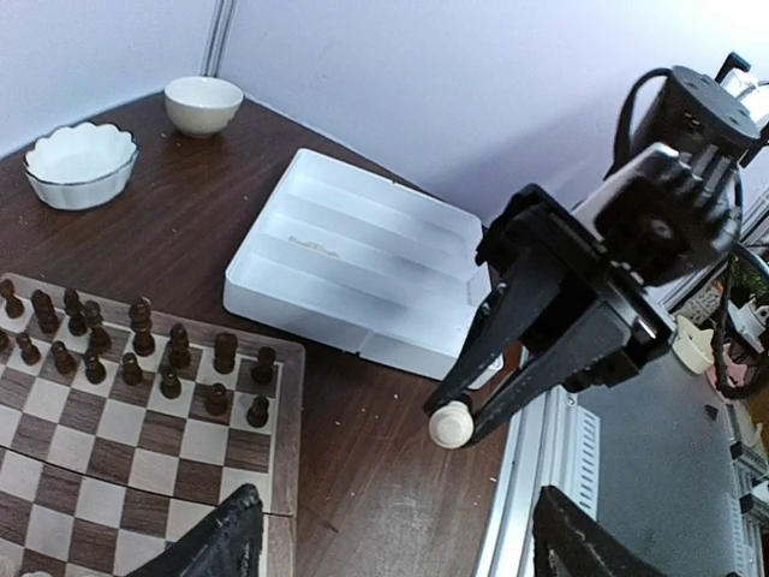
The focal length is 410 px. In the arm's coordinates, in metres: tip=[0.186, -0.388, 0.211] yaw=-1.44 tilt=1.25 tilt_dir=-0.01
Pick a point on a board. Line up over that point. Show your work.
Board: pixel (142, 451)
Spot straight below the gripper: (283, 576)
Gap right in the picture ≈ -0.110 m
Gap up in the picture ≈ 0.056 m
Picture right, in the arm's axes = (cos(yaw), sin(yaw)) = (cos(-1.44), sin(-1.44)) = (0.130, -0.991)
Picture up, in the arm's axes = (-sin(yaw), cos(yaw)) = (0.991, 0.130)
Move = gap right * picture right + gap up * picture up = -0.110 * (0.130, -0.991) + 0.056 * (0.991, 0.130) = (0.041, 0.116) m
New position = tip + move = (0.186, -0.388) + (0.041, 0.116) = (0.227, -0.272) m
Distance to move = sqrt(0.041^2 + 0.116^2) = 0.123 m
Lined up before moving (within 0.02 m)? 0.123 >= 0.02, so no
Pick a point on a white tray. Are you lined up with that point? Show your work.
White tray: pixel (369, 303)
Spot straight below the gripper: (283, 576)
Gap right in the picture ≈ 0.045 m
Gap up in the picture ≈ 0.270 m
Picture right, in the arm's axes = (cos(yaw), sin(yaw)) = (cos(-1.44), sin(-1.44)) = (0.130, -0.991)
Picture up, in the arm's axes = (-sin(yaw), cos(yaw)) = (0.991, 0.130)
Move = gap right * picture right + gap up * picture up = 0.045 * (0.130, -0.991) + 0.270 * (0.991, 0.130) = (0.273, -0.009) m
New position = tip + move = (0.186, -0.388) + (0.273, -0.009) = (0.459, -0.397) m
Distance to move = sqrt(0.273^2 + (-0.009)^2) = 0.273 m
Lined up (within 0.02 m)? 0.273 >= 0.02, so no
